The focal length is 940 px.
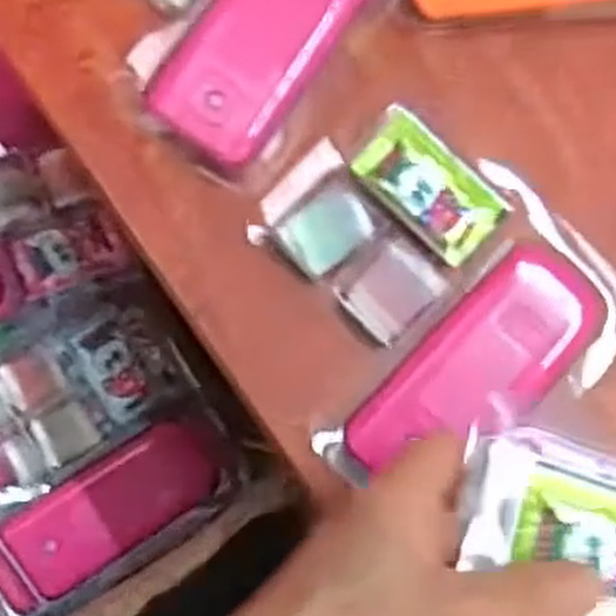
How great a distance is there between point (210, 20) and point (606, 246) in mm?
175

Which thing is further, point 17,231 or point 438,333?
point 17,231

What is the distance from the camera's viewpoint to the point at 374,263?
35.0 centimetres

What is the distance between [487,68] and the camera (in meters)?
0.391

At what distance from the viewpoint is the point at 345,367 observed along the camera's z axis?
1.124 ft

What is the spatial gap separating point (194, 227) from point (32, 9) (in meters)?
0.099

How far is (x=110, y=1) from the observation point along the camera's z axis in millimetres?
372

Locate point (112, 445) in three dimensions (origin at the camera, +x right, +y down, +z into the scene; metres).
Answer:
(-0.100, 0.071, 0.483)

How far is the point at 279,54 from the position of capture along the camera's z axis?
36.4 centimetres

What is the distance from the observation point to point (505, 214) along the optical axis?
35.3 centimetres

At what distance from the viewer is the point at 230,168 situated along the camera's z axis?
0.358m

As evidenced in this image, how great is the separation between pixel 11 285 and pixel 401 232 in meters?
0.235

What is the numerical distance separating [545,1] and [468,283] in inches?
4.99

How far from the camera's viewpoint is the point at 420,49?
38.4 cm

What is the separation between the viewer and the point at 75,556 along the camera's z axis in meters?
0.455

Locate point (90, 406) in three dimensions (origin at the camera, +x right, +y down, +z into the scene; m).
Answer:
(-0.112, 0.052, 0.490)

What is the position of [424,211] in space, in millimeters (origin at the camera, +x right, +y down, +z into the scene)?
(43, -34, 352)

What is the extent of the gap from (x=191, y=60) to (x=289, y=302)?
0.093 metres

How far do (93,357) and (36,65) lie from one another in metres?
0.162
